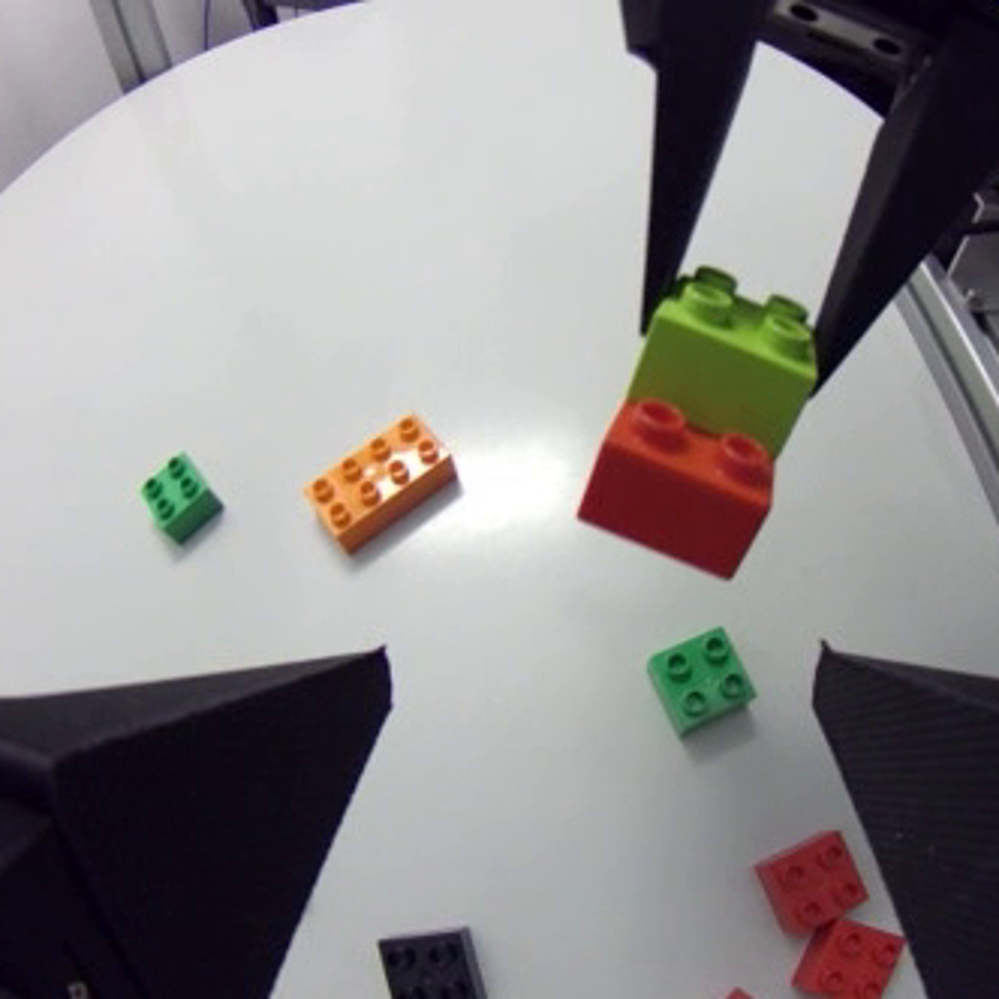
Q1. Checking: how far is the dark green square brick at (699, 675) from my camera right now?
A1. Roughly 24.8 cm from the viewpoint.

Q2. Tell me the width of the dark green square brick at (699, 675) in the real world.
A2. 3.2 cm

